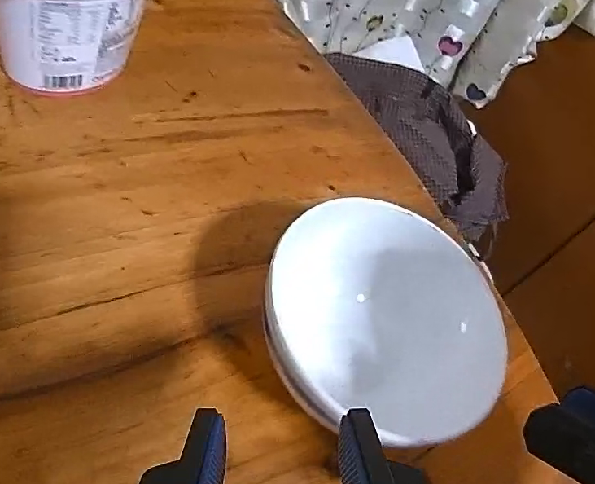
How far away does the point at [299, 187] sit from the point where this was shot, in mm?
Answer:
308
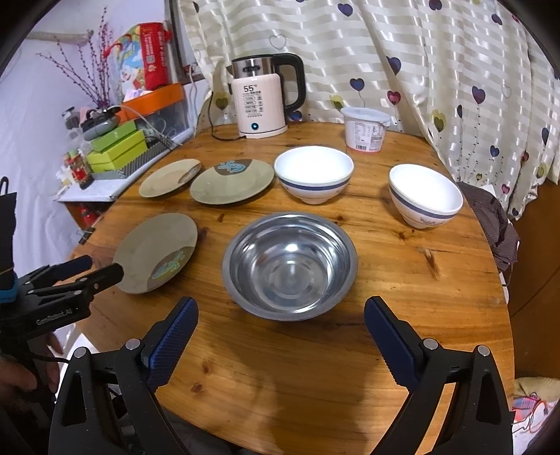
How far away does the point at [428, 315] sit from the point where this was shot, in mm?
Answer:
176
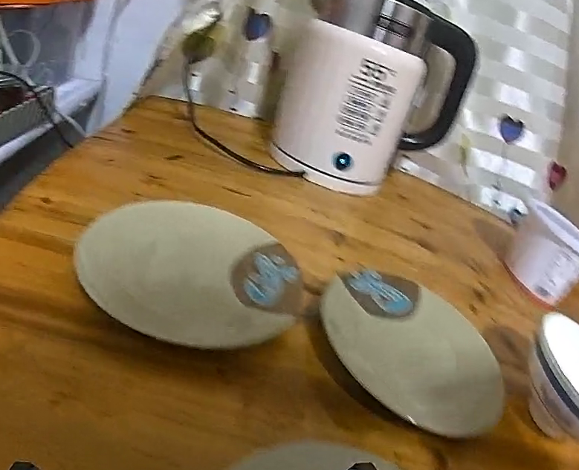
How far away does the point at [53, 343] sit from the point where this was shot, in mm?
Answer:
219
